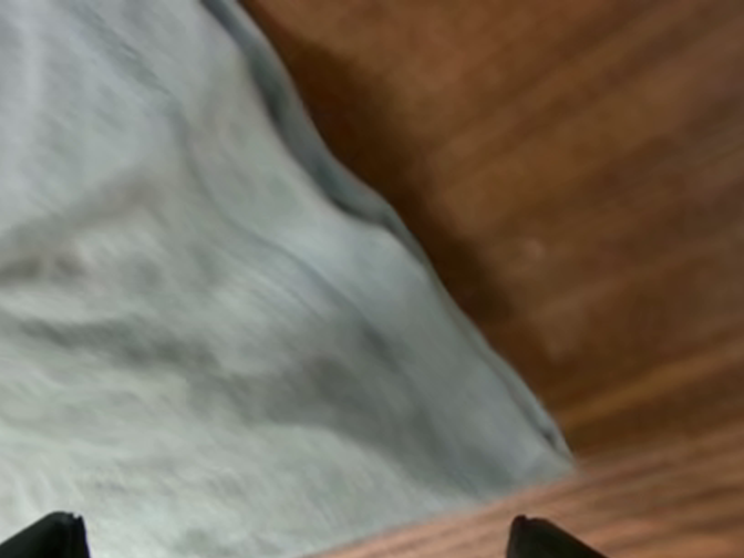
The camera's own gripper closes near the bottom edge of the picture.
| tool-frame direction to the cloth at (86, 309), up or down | up |
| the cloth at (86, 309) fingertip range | 6.5 cm |
